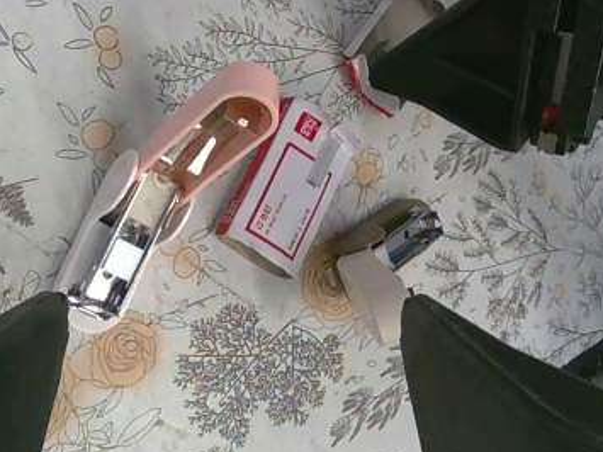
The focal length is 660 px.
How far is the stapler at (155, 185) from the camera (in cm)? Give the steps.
True size ~ 3.2 cm
Edges: (120, 156), (190, 214)
Apparent size = sqrt((190 - 120)**2 + (214 - 156)**2) = 91 px
Distance from the camera = focal length * true size / apparent size = 660 * 3.2 / 91 = 23.2 cm
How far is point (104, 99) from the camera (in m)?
0.25
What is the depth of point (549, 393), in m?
0.09
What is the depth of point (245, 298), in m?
0.28
